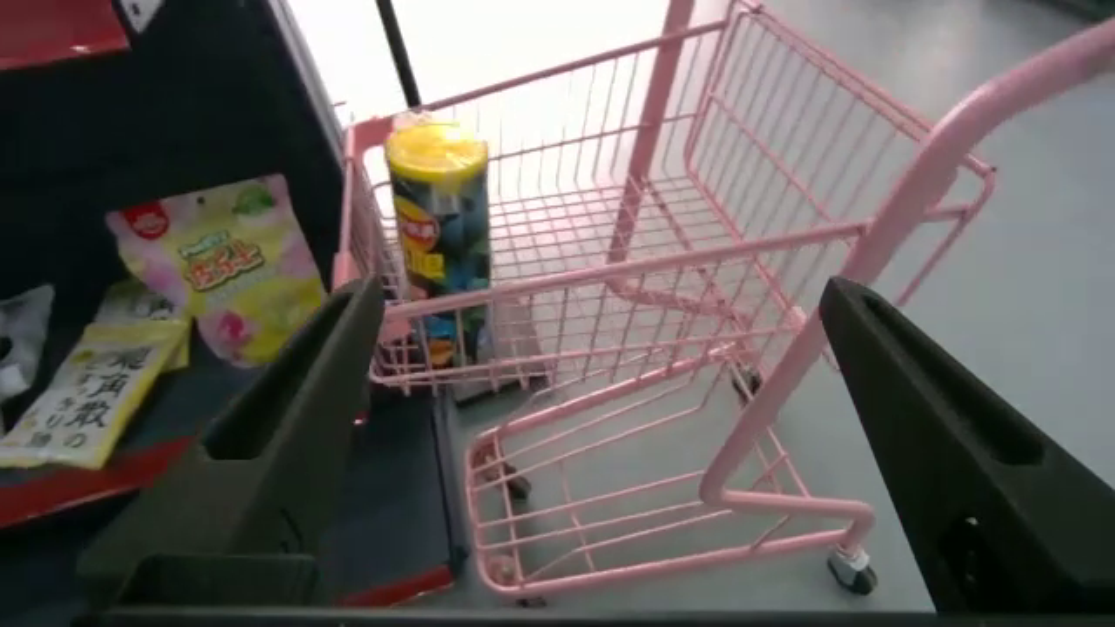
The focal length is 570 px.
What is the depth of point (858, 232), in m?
0.40
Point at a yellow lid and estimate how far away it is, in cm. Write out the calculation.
Location: (436, 155)
Endpoints: (387, 153), (486, 153)
Span in pixels = 486 − 387 = 99 px
Actual span ≈ 6.3 cm
Depth = focal length × actual span ÷ span in pixels = 570 × 6.3 ÷ 99 = 36.3 cm
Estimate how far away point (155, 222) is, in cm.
56.7
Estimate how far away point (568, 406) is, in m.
1.08
